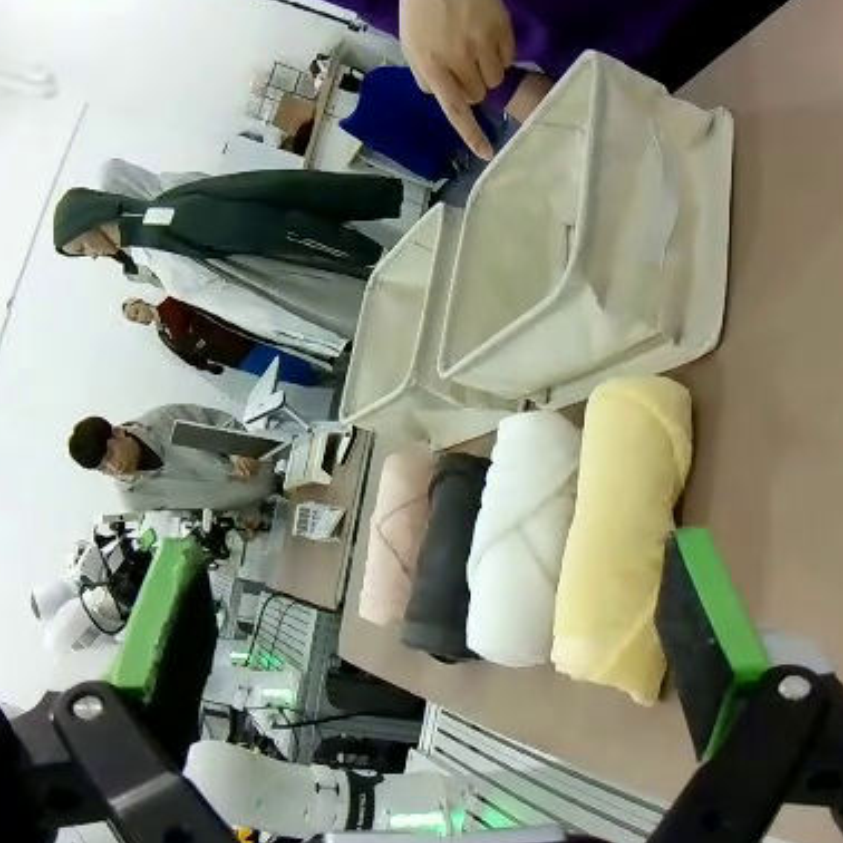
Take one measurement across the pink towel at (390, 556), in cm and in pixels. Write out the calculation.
True size ≈ 23.5 cm
Edge pixels: (375, 623), (416, 445)
Size in the image = sqrt((416 - 375)^2 + (623 - 445)^2) = 183 px
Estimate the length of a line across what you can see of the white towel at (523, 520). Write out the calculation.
True size ≈ 21.3 cm
Edge pixels: (500, 662), (541, 411)
Size in the image = sqrt((541 - 500)^2 + (662 - 411)^2) = 254 px
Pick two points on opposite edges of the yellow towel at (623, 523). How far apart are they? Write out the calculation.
True size ≈ 21.0 cm
Edge pixels: (605, 683), (641, 380)
Size in the image = sqrt((641 - 605)^2 + (683 - 380)^2) = 305 px
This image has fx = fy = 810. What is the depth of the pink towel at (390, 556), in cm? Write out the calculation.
Depth = focal length * true size / size in the image = 810 * 23.5 / 183 = 104.0 cm
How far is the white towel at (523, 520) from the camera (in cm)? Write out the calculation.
Depth = focal length * true size / size in the image = 810 * 21.3 / 254 = 67.9 cm
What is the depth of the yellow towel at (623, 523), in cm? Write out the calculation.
Depth = focal length * true size / size in the image = 810 * 21.0 / 305 = 55.8 cm
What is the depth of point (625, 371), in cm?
65.1
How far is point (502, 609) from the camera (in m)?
0.63
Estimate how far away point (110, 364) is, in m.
5.94
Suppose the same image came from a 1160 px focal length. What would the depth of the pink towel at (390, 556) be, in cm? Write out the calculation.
Depth = focal length * true size / size in the image = 1160 * 23.5 / 183 = 149.0 cm
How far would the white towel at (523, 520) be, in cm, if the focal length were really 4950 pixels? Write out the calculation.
Depth = focal length * true size / size in the image = 4950 * 21.3 / 254 = 415.1 cm
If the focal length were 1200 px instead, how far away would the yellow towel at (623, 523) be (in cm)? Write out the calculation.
Depth = focal length * true size / size in the image = 1200 * 21.0 / 305 = 82.6 cm
